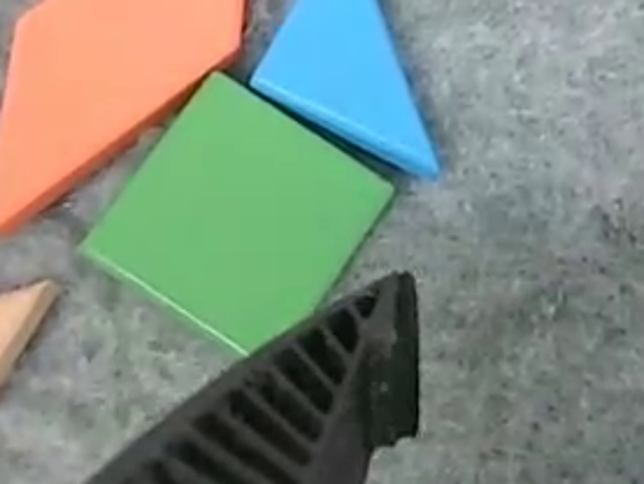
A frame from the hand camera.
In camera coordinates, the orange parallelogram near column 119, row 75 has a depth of 0.175 m.
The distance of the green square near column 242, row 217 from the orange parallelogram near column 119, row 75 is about 0.031 m.
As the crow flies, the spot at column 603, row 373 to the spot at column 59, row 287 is 0.090 m.
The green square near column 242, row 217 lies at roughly 0.171 m from the camera.
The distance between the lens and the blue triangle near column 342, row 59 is 0.176 m.
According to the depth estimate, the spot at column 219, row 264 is 0.170 m from the camera.
